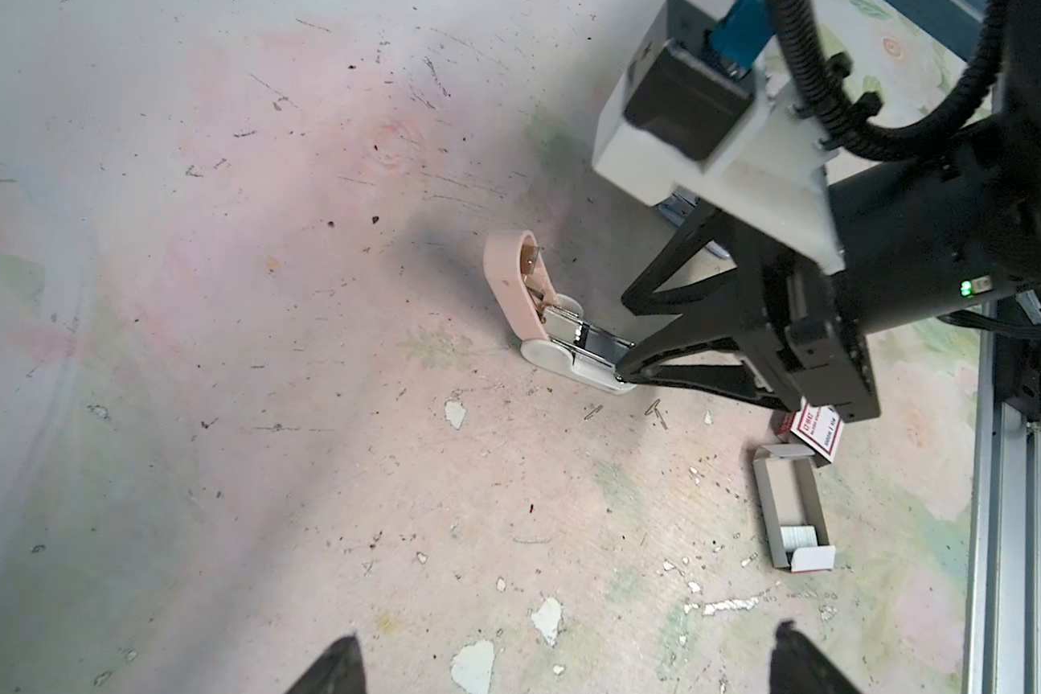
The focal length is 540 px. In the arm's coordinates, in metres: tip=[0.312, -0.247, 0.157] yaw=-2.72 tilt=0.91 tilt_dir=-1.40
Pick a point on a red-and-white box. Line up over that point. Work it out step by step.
Red-and-white box: pixel (818, 425)
Spot straight below the gripper: (450, 623)
Gap right in the image ≈ 0.195 m
Gap up in the image ≈ 0.089 m
Image right, in the arm's axes = (cos(yaw), sin(yaw)) = (cos(-2.72), sin(-2.72)) = (-0.912, -0.409)
Image up, in the arm's axes = (-sin(yaw), cos(yaw)) = (0.409, -0.912)
Move = gap right × image right + gap up × image up = 0.195 × (-0.912, -0.409) + 0.089 × (0.409, -0.912) = (-0.141, -0.161) m
Goal = tip + move = (0.312, -0.247) + (-0.141, -0.161) = (0.171, -0.408) m
Length of the move = √((-0.141)² + (-0.161)²) = 0.214 m
Lined up to begin with (within 0.02 m)? 0.214 ≥ 0.02, so no
